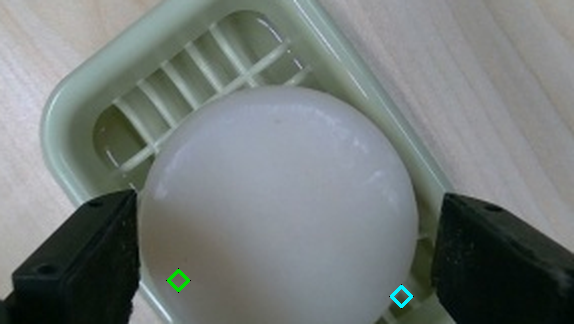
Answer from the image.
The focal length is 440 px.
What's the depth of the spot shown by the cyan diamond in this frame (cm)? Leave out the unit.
13.7
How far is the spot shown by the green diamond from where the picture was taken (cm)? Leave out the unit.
10.0
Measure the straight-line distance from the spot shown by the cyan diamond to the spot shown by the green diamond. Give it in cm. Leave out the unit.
7.3
